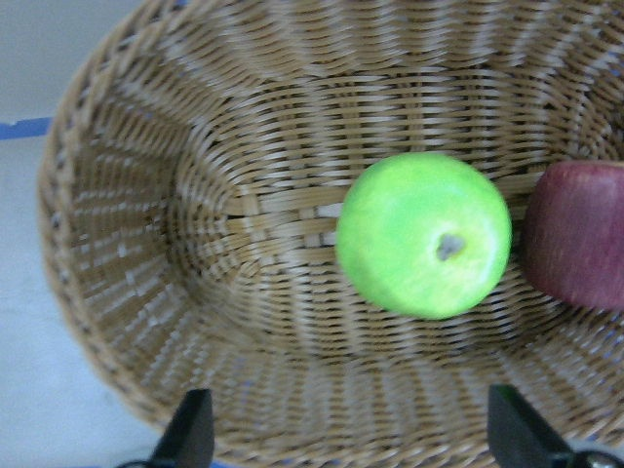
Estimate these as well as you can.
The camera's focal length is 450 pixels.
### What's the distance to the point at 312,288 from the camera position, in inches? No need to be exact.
11 in.

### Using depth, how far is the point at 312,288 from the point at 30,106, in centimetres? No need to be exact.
19 cm.

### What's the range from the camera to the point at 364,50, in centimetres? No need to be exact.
23 cm.

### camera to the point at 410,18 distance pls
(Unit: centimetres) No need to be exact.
21 cm.

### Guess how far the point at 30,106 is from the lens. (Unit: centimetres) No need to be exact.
26 cm.

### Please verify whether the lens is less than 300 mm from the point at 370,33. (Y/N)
Y.

